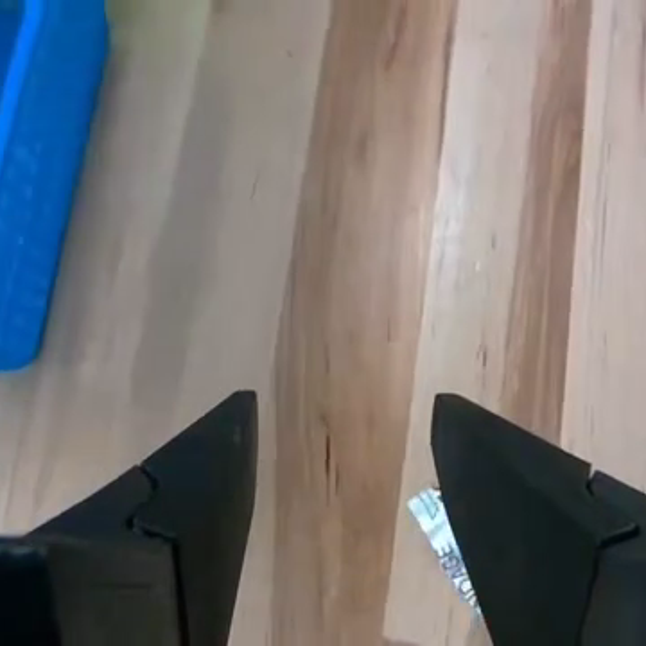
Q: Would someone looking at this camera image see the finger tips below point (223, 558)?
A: no
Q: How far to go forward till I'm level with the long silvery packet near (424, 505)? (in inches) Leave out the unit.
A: 1.8
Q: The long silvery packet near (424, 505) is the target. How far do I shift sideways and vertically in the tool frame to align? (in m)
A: right by 0.028; down by 0.051
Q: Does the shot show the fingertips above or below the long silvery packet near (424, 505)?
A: above
